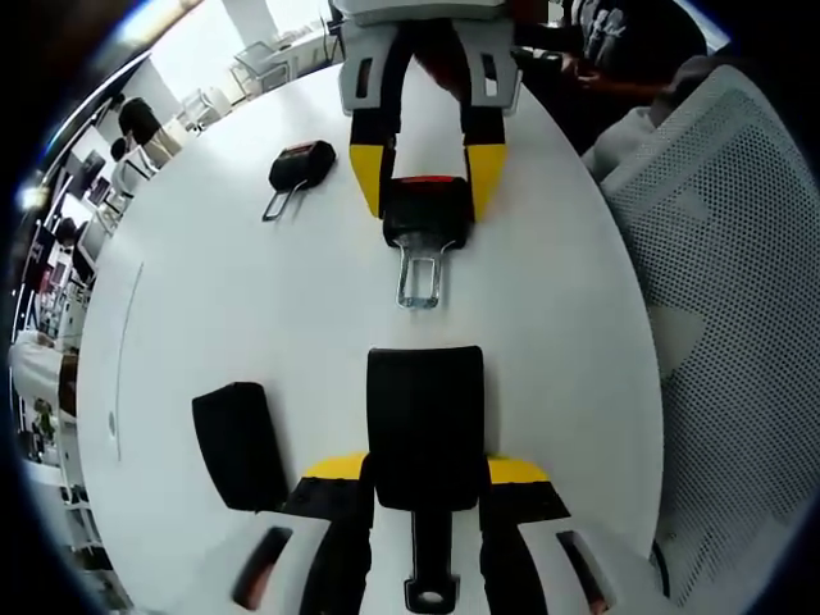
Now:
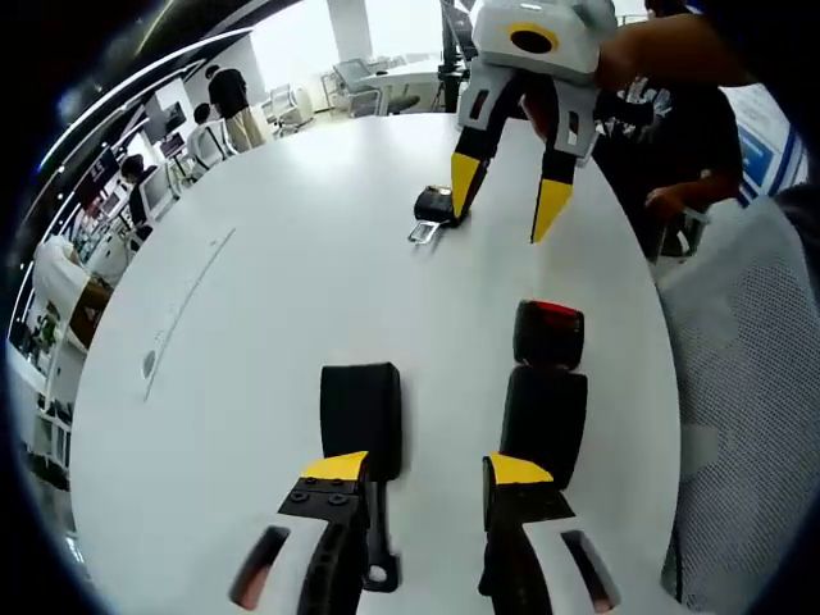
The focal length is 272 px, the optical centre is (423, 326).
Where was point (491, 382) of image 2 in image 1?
[367, 373]
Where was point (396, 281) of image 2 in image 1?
[259, 272]
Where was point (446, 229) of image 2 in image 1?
[306, 191]
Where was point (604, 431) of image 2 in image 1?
[543, 411]
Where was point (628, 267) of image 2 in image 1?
[557, 171]
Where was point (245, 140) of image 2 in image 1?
[166, 156]
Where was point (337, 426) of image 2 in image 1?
[216, 459]
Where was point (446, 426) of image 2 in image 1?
[326, 437]
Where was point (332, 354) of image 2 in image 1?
[216, 374]
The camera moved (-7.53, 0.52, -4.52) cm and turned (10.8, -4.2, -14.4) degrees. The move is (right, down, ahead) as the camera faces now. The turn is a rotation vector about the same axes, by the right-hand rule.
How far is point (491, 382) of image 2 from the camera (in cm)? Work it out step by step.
Same point in image 1: (367, 373)
Lens distortion: small
With the camera's turn undone = (367, 373) rotated by (-10.8, 4.2, 14.4) degrees = (368, 413)
Disparity in x = 368 - 491 = -123 px
Pixels from centre = 368 - 423 = -55 px
Depth = (focal length · move right - pixels from centre · move ahead) / disparity = (272 · (-7.53) - (-55) · (-4.52)) / (-123) = (-2048.16 - 248.6) / (-123) = -2296.76 / (-123) = 18.7 cm
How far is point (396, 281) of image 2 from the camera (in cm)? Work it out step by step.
Same point in image 1: (259, 272)
Lens distortion: too large to triangulate
Depth ≈ 23.4 cm
